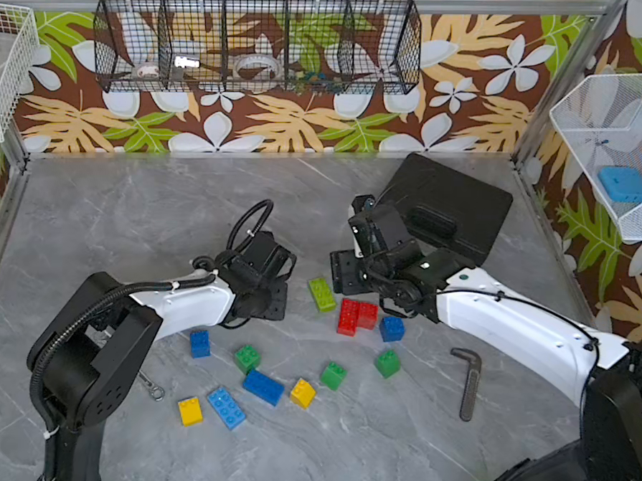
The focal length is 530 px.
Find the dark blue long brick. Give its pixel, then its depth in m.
(271, 390), 0.877 m
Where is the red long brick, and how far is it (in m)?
(353, 316), 0.949 m
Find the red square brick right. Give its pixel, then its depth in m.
(366, 314), 0.939 m
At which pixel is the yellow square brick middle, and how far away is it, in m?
(303, 395), 0.865 m
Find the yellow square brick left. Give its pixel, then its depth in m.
(191, 411), 0.847 m
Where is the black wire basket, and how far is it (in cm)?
(296, 34), 97.8 cm
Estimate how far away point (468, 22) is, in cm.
100.6
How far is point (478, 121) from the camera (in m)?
1.200
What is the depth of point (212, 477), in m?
0.805
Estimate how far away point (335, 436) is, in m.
0.842
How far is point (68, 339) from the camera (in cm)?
52.5
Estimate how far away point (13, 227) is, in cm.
111.1
